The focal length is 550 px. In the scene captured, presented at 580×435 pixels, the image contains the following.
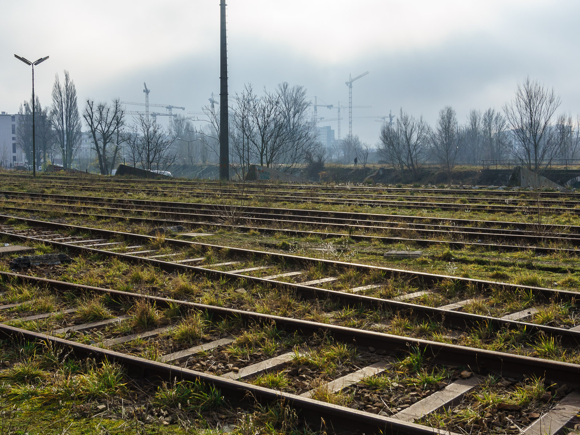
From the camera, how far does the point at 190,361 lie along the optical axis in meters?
5.12

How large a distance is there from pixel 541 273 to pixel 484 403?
559 cm

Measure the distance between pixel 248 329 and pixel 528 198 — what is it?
727 inches

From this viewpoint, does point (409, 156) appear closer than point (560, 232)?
No

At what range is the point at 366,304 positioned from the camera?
6894 mm

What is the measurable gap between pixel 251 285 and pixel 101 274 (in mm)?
2675

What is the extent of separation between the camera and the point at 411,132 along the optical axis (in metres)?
58.6

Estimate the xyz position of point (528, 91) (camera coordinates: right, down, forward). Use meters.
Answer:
(16.73, -8.85, 38.35)

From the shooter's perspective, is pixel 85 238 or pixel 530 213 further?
pixel 530 213

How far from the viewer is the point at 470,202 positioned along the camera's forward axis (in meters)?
21.3

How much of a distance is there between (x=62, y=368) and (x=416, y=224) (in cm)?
1096

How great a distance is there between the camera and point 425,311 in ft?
20.9

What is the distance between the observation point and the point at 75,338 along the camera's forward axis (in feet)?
19.0

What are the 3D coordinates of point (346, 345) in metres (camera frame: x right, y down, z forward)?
(0.57, 1.28, 5.51)

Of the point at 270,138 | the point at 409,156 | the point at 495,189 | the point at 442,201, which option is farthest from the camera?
the point at 409,156

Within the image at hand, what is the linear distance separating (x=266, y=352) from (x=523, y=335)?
2636 mm

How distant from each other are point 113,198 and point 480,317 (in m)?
18.5

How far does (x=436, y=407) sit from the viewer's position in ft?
13.3

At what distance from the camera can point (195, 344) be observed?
5.64m

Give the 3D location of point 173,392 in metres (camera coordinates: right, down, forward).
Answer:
(-0.90, 1.35, 4.26)

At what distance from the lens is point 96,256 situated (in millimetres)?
10370

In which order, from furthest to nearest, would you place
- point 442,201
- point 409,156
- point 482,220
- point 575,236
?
point 409,156 > point 442,201 > point 482,220 > point 575,236

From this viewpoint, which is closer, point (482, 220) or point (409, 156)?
point (482, 220)
